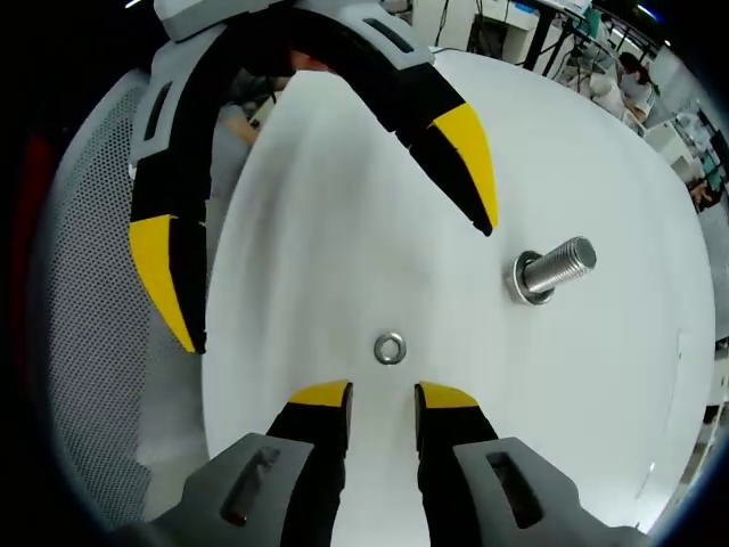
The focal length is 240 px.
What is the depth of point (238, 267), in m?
0.161
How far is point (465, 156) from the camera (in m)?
0.073
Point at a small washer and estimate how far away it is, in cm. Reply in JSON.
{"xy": [391, 336], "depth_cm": 14.4}
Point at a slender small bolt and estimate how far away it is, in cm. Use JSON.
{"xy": [538, 274], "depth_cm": 11.5}
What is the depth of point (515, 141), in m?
0.181
